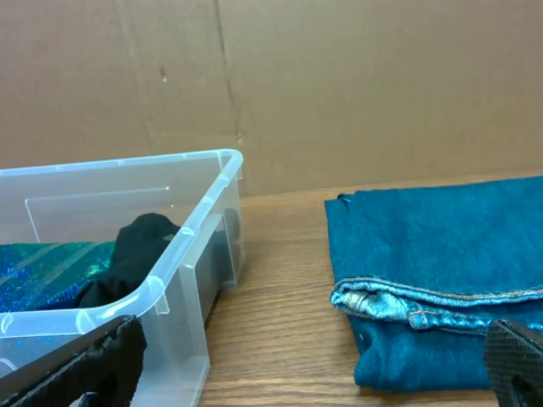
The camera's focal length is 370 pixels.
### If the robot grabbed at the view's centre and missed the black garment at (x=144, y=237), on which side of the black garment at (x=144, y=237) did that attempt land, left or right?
right

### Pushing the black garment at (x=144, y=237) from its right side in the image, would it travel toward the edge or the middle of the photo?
the edge

